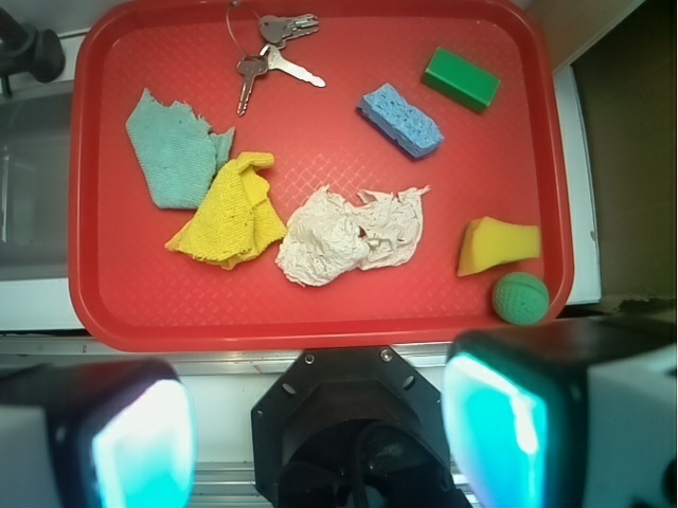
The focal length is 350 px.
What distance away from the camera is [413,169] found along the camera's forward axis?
291mm

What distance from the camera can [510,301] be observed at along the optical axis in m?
0.268

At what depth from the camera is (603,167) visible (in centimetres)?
29.6

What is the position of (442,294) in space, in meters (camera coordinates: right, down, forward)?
(0.099, 0.029, 0.285)

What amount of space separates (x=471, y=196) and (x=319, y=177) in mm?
129

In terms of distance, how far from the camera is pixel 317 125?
291 millimetres

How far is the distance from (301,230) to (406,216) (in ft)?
0.277

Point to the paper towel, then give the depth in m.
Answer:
[350,234], 0.266 m

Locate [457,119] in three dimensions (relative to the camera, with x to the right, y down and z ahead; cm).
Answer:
(11.6, -12.1, 29.5)

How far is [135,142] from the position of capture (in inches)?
11.17

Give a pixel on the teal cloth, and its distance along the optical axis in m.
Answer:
[170, 147], 0.282 m

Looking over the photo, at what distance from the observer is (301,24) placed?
295 millimetres

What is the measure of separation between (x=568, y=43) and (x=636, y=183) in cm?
13.2

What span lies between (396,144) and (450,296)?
5.30 inches

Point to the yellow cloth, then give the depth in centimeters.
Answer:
(229,212), 24.9 centimeters

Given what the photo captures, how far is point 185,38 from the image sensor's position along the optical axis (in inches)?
11.65

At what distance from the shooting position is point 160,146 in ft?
0.926
